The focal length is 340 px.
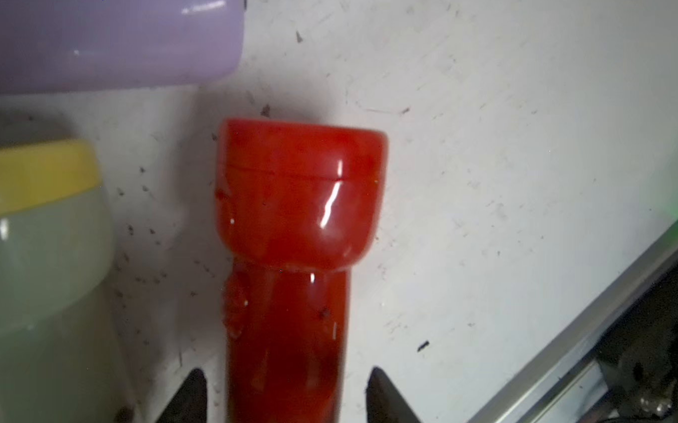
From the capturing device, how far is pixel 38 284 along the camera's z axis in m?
0.057

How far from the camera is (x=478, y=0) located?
0.134m

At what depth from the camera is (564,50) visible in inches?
6.13

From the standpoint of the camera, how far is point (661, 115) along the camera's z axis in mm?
188

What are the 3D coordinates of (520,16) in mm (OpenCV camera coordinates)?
(70, -73, 143)

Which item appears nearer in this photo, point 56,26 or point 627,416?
point 56,26

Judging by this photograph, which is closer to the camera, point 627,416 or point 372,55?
point 372,55

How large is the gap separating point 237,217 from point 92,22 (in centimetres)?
4.6

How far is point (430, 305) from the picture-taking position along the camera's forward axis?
0.152 m

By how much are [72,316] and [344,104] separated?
3.84 inches

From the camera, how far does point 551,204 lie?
0.170 m

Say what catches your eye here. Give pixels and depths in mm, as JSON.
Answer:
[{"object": "red flashlight", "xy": [300, 209], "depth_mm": 72}, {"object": "table", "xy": [535, 107], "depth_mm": 155}]

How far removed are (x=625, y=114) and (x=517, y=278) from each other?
0.288 ft

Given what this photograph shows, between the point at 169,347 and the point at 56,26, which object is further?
the point at 169,347

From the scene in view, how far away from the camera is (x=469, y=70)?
0.453ft

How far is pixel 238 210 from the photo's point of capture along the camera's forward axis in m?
0.073

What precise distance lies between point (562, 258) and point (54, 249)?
0.199 m

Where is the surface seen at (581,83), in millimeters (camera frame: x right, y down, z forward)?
(103, -53, 163)
